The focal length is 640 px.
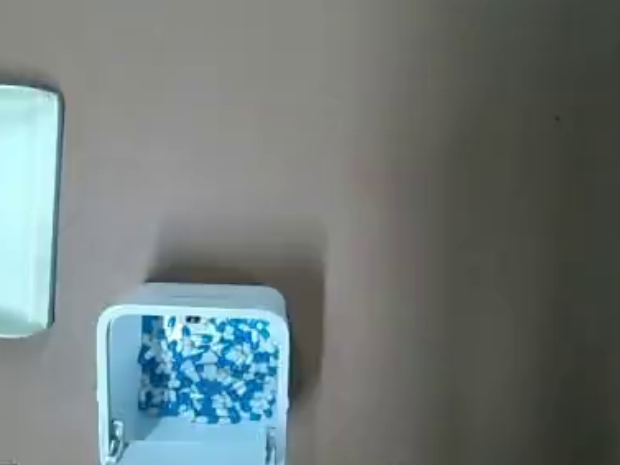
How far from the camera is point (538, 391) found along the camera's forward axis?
62.3 centimetres

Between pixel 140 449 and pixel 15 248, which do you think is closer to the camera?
pixel 140 449

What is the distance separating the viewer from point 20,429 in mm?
608

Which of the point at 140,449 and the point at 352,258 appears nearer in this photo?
the point at 140,449

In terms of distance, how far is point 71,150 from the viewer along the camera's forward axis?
22.86 inches

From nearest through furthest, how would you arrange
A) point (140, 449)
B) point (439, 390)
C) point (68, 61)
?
point (140, 449) → point (68, 61) → point (439, 390)

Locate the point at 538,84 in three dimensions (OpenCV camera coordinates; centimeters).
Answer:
(19.9, -12.9, 59.1)

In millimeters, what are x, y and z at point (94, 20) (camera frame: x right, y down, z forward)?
(-194, -191, 568)

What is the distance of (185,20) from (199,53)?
0.031 meters

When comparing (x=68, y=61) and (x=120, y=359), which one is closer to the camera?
(x=120, y=359)

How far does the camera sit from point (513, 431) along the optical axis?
2.055ft

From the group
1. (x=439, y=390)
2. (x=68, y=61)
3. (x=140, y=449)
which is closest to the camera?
(x=140, y=449)

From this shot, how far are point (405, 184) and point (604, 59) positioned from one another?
7.89 inches

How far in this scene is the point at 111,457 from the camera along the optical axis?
486 millimetres

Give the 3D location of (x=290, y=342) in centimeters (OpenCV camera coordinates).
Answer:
(-2.0, 10.6, 60.8)

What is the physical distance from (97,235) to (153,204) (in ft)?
0.204

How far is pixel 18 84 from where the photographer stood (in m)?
0.571

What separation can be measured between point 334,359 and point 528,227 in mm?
216

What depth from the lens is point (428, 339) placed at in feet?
2.014

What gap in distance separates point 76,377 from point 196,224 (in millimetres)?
196

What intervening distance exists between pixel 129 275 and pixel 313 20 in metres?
0.287

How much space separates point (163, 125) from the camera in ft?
1.907

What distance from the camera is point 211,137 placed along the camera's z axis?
0.584 m
